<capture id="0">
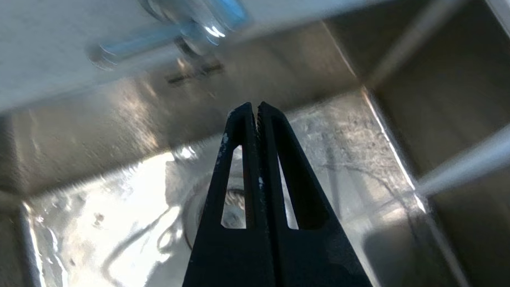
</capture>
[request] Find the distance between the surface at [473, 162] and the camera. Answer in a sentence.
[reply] The camera's distance to the surface at [473, 162] comes out to 389 mm.
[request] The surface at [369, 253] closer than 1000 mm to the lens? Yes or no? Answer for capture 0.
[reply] yes
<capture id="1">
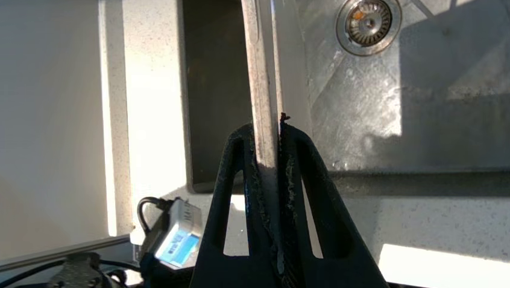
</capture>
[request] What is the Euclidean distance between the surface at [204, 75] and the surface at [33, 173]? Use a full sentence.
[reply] The surface at [33, 173] lies at a distance from the surface at [204, 75] of about 392 mm.
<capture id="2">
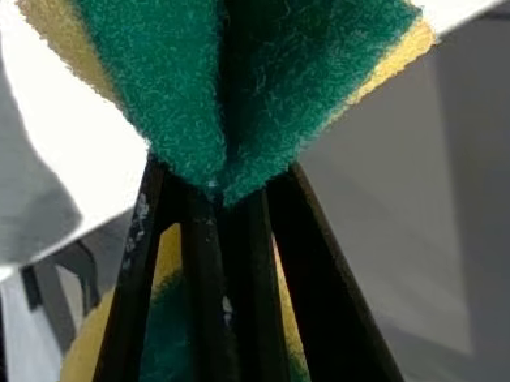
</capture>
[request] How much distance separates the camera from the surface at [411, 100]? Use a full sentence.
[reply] The surface at [411, 100] appears at a camera distance of 545 mm.
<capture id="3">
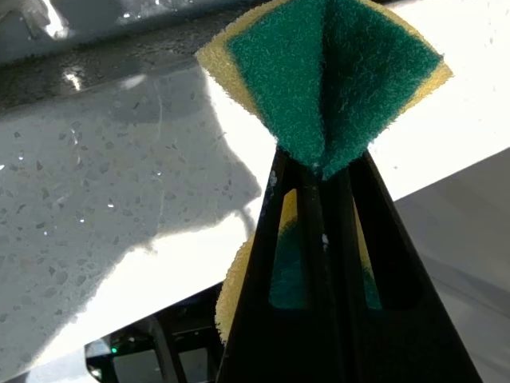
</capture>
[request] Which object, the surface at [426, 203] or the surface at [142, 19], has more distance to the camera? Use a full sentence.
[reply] Of the surface at [426, 203] and the surface at [142, 19], the one sitting further away is the surface at [426, 203].
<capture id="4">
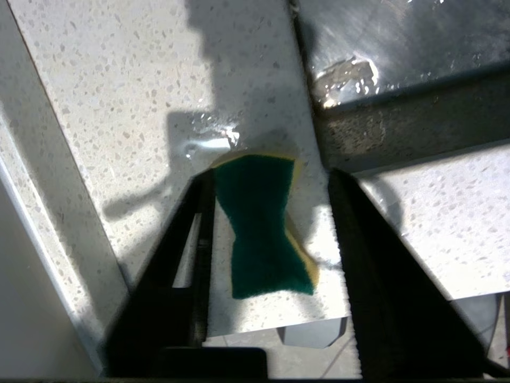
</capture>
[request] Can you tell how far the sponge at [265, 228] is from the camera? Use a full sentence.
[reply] The range from the camera to the sponge at [265, 228] is 205 mm.
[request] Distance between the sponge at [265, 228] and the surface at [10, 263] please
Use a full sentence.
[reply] The sponge at [265, 228] and the surface at [10, 263] are 141 mm apart.
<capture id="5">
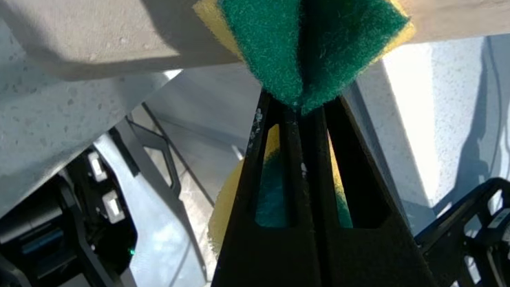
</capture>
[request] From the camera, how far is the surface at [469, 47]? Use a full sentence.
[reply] The distance between the lens and the surface at [469, 47] is 451 mm.
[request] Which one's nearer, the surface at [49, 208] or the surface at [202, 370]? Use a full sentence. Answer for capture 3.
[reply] In the comparison between the surface at [49, 208] and the surface at [202, 370], the closer to the camera is the surface at [49, 208].
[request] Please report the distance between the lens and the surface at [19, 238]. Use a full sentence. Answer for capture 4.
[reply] The surface at [19, 238] has a depth from the camera of 186 mm.
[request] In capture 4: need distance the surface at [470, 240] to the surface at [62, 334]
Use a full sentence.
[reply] The surface at [62, 334] lies at a distance from the surface at [470, 240] of about 259 mm.
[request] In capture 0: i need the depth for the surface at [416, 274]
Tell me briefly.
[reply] The depth at the surface at [416, 274] is 457 mm.
